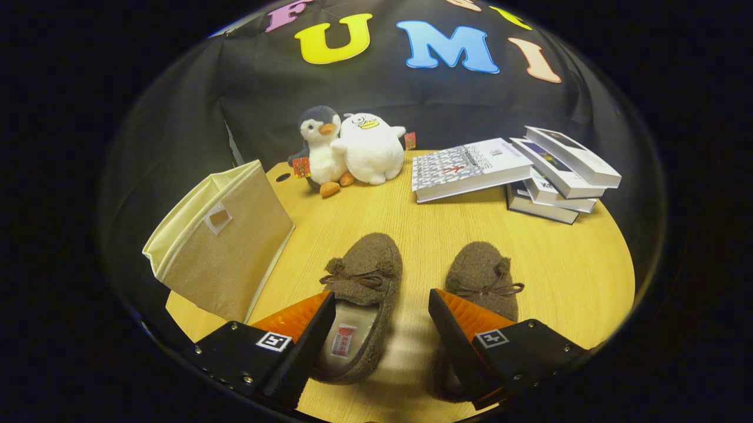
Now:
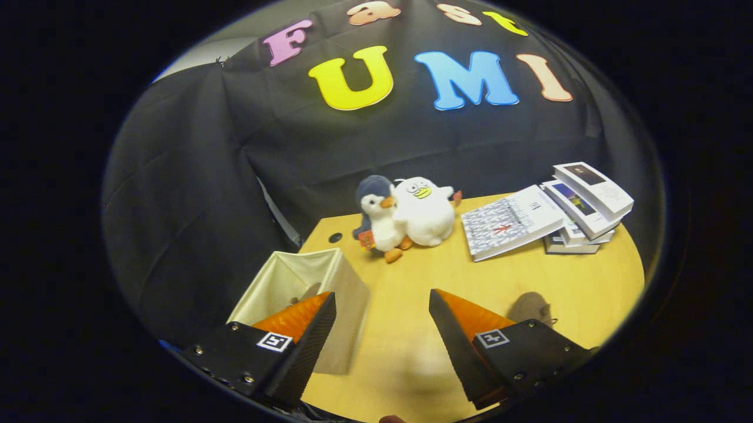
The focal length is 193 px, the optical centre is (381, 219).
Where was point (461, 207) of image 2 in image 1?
[414, 152]
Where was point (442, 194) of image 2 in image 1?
[392, 132]
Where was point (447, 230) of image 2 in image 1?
[392, 169]
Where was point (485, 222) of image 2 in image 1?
[435, 163]
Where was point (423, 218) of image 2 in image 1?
[364, 148]
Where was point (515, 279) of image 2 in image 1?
[465, 230]
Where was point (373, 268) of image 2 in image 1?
[306, 202]
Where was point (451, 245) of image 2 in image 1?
[395, 186]
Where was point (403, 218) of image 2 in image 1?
[341, 146]
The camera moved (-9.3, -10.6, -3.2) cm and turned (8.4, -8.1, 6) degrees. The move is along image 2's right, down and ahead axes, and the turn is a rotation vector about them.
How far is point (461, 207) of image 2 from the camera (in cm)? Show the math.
Same point in image 1: (414, 152)
Lens distortion: too large to triangulate
Depth ≈ 56.8 cm
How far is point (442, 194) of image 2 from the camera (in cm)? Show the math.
Same point in image 1: (392, 132)
Lens distortion: too large to triangulate
Depth ≈ 46.4 cm
